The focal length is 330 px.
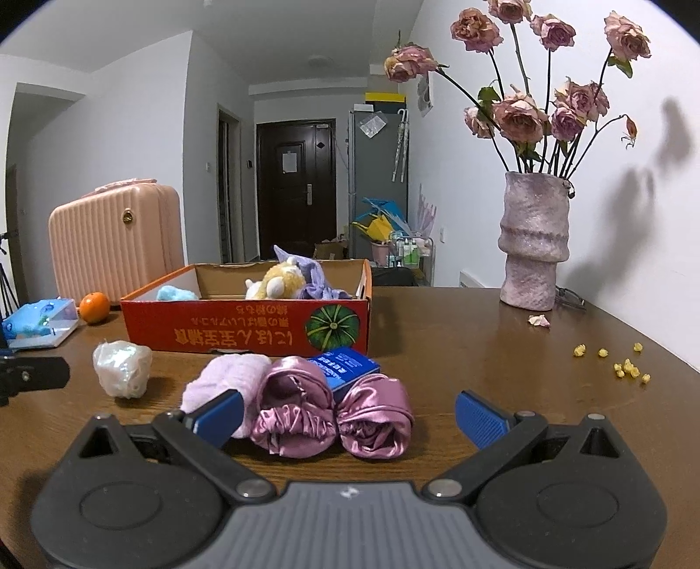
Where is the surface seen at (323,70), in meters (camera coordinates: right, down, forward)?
(-0.357, -3.182, 3.330)

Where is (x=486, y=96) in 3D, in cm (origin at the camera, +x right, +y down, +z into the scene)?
(19.7, -32.0, 36.4)

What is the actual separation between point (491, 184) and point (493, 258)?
29.5cm

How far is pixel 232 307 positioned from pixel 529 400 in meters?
0.323

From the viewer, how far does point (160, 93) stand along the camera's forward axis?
202.2 cm

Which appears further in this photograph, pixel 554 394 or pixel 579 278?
pixel 579 278

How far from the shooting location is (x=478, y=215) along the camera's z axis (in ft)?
4.146

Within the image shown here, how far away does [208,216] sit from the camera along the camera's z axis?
9.891 ft

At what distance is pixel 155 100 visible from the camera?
2.043 meters

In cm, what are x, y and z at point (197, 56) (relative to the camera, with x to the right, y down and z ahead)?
(-143.6, -243.0, 205.5)

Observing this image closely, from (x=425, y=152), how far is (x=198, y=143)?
6.802ft

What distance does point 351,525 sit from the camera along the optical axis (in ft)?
0.153

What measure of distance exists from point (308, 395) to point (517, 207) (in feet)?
1.527

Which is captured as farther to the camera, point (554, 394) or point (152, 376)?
point (152, 376)

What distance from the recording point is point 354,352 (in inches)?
12.62

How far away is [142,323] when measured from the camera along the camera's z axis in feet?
1.169

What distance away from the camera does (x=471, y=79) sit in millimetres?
1089

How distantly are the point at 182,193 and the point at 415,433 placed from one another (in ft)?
9.349

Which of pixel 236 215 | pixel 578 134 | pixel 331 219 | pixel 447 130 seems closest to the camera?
pixel 578 134

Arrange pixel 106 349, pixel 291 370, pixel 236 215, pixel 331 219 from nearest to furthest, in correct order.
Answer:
pixel 291 370 < pixel 106 349 < pixel 236 215 < pixel 331 219

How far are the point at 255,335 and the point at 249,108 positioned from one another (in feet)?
15.597

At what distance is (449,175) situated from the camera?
1.613 m

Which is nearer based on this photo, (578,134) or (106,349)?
(106,349)
